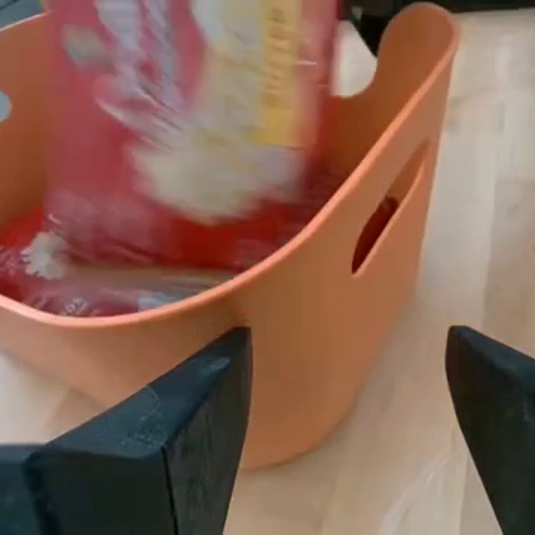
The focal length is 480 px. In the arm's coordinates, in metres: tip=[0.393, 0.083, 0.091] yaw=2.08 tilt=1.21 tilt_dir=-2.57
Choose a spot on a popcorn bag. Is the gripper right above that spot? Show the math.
Popcorn bag: at (193, 127)
Where the gripper would land: (382, 525)
Error right in the image ≈ -0.056 m
Error up in the image ≈ 0.119 m
Image right, in the arm's axes = (cos(yaw), sin(yaw)) = (cos(2.08), sin(2.08)) = (-0.487, 0.873)
Image up, in the arm's axes = (-sin(yaw), cos(yaw)) = (-0.873, -0.487)
Move = error right × image right + error up × image up = -0.056 × (-0.487, 0.873) + 0.119 × (-0.873, -0.487) = (-0.077, -0.107) m
New position = tip + move = (0.393, 0.083) + (-0.077, -0.107) = (0.316, -0.024) m
Length of the move = √((-0.077)² + (-0.107)²) = 0.132 m
Lined up (within 0.02 m)? 0.132 ≥ 0.02, so no
